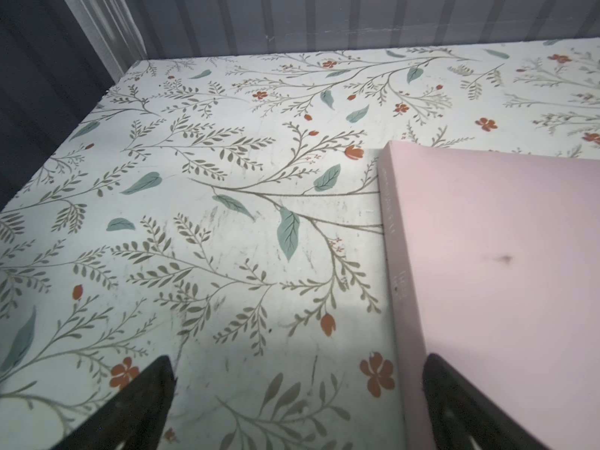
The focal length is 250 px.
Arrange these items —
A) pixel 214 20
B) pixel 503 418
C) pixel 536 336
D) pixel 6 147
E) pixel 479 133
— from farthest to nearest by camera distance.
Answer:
pixel 214 20
pixel 6 147
pixel 479 133
pixel 536 336
pixel 503 418

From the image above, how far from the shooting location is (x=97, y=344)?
0.453ft

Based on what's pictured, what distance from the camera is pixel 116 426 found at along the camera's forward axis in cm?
6.5

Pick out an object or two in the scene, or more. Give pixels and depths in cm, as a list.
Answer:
- folder (520, 273): 12.7 cm

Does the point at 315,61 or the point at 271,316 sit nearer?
the point at 271,316

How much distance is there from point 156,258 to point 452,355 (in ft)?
0.57

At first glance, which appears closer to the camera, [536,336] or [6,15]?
[536,336]

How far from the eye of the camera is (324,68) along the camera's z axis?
0.950 ft

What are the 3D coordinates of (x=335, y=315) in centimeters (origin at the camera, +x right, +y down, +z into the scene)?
(1.9, 4.6, 13.8)

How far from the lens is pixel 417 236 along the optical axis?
13.8 centimetres

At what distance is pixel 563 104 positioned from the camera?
8.86 inches

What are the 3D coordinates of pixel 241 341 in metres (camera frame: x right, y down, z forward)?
(-0.031, 0.058, 0.134)

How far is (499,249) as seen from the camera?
0.439 feet

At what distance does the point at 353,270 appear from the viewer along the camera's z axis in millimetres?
152

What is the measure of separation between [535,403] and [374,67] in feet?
0.96

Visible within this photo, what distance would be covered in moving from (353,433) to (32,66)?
414 millimetres

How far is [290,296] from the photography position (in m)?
0.14

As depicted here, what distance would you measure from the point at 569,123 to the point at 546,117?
16 millimetres
